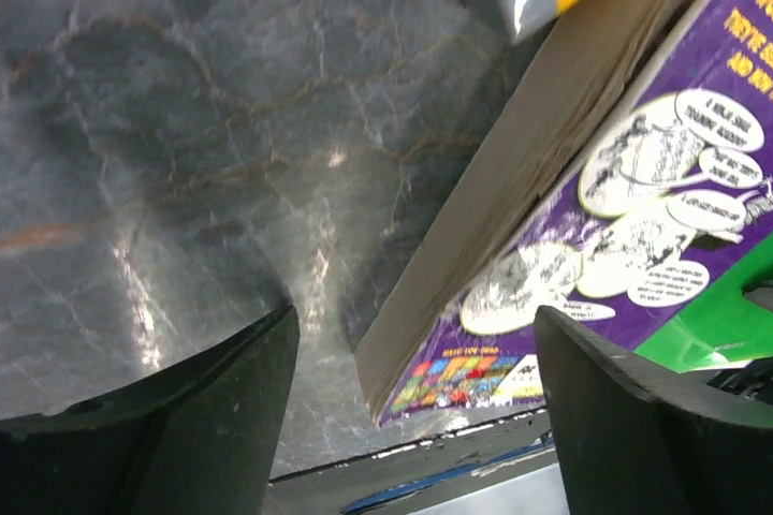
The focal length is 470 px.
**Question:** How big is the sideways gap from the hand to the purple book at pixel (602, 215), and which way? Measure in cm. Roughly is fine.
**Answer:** right 5 cm

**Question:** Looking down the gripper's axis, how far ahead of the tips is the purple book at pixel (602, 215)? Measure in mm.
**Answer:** 13 mm

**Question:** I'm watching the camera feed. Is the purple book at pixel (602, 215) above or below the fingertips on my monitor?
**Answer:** above

